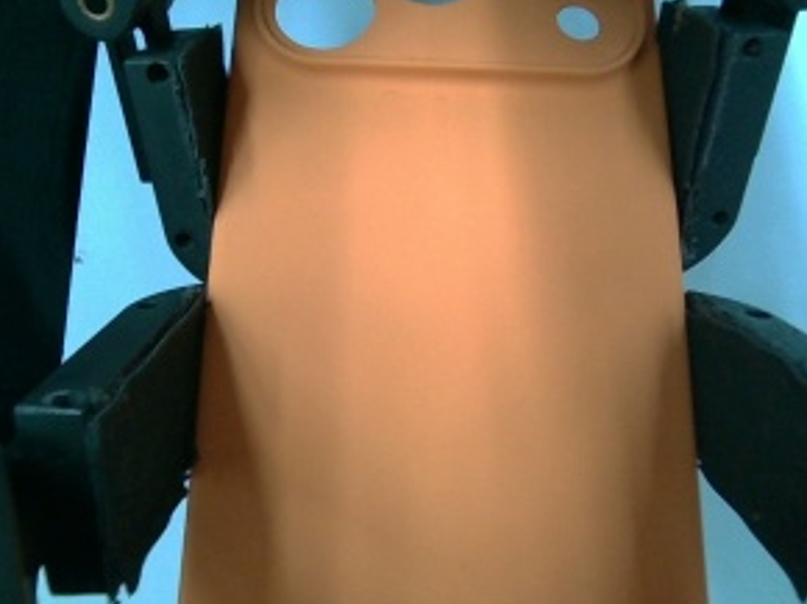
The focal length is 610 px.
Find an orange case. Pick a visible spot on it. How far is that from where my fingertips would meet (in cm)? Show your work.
Where the fingertips would meet: pixel (429, 310), depth: about 11.2 cm
Orange case: pixel (449, 463), depth: about 8.1 cm
Ahead = object depth - fingertip depth = 8.1 - 11.2 = -3.1 cm
Right of the fingertips: about 0.0 cm
Down from the fingertips: about 1.9 cm
Total distance = sqrt(ahead^2 + right^2 + down^2) = sqrt((-3.1)^2 + 0.0^2 + 1.9^2) = 3.6 cm
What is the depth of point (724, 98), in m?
0.091
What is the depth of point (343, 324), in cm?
8.4
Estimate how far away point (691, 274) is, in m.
0.165
